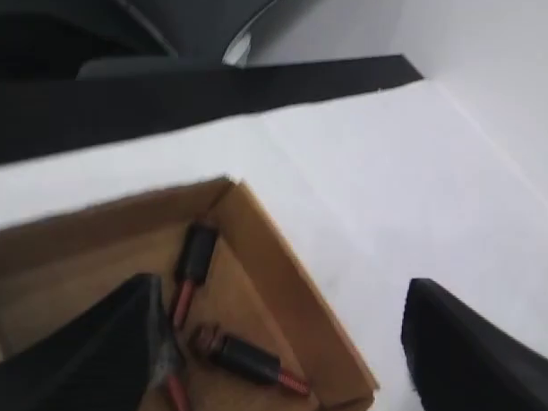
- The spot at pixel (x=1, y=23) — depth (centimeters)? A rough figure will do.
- About 70 cm
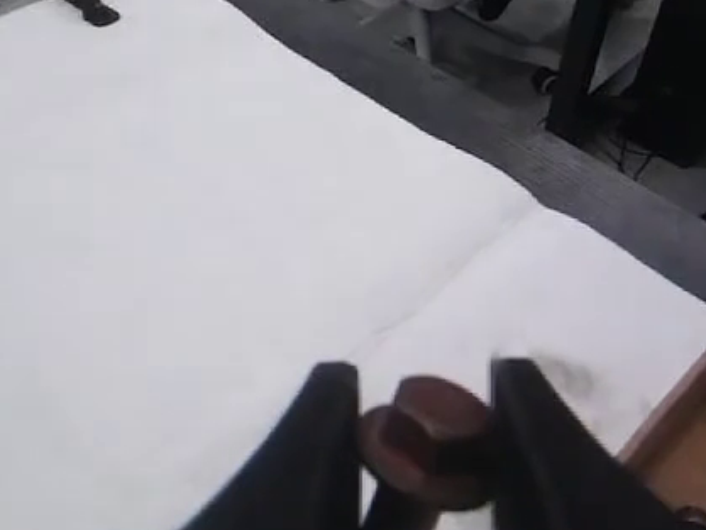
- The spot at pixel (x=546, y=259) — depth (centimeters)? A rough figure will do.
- About 51 cm
